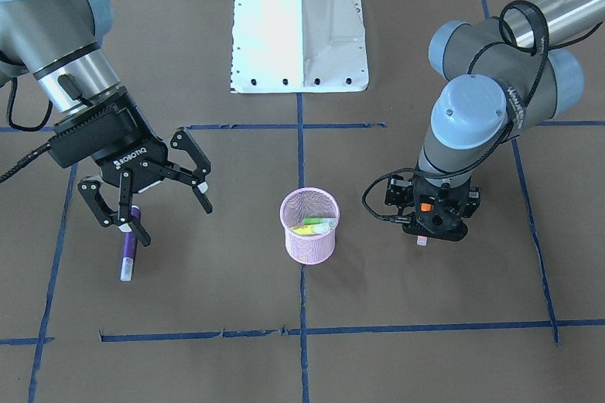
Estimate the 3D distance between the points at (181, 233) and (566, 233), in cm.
65.9
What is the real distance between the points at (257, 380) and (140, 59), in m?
0.684
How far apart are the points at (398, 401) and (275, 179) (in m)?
0.435
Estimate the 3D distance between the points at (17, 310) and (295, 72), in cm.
63.0
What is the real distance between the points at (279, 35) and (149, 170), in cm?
51.6
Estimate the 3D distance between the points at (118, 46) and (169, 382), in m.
0.690
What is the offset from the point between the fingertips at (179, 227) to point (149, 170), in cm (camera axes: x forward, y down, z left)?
-5.4, -6.1, 1.8
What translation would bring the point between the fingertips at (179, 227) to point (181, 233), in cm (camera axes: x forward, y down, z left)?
22.1, -0.5, 6.3
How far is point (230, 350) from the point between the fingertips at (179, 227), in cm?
23.2
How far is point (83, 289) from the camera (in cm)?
84.7
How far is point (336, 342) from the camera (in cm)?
82.9
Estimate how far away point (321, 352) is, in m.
0.818
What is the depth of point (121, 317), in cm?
83.7
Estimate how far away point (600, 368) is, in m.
0.834
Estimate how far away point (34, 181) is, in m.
0.925
